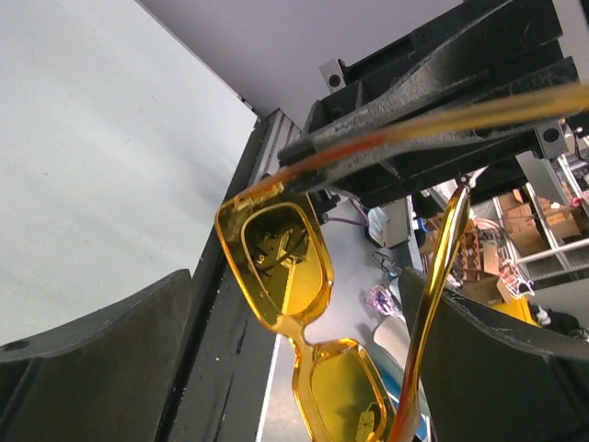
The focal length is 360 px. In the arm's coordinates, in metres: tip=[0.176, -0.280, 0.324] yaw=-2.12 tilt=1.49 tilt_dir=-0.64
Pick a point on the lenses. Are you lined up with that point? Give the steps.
Lenses: at (278, 262)
Spot straight below the gripper: (282, 271)
Gap right in the picture ~ -0.003 m
Gap up in the picture ~ 0.003 m
Picture right, in the arm's axes = (cos(yaw), sin(yaw)) = (cos(-2.12), sin(-2.12)) = (-0.522, -0.853)
Picture up, in the arm's axes = (-sin(yaw), cos(yaw)) = (0.853, -0.522)
Move = gap right * picture right + gap up * picture up = -0.003 * (-0.522, -0.853) + 0.003 * (0.853, -0.522) = (0.004, 0.001) m
Target = tip + move = (0.176, -0.280) + (0.004, 0.001) = (0.180, -0.279) m
Distance to move = sqrt(0.004**2 + 0.001**2) = 0.004 m
Lined up (within 0.02 m)? 0.004 < 0.02, so yes
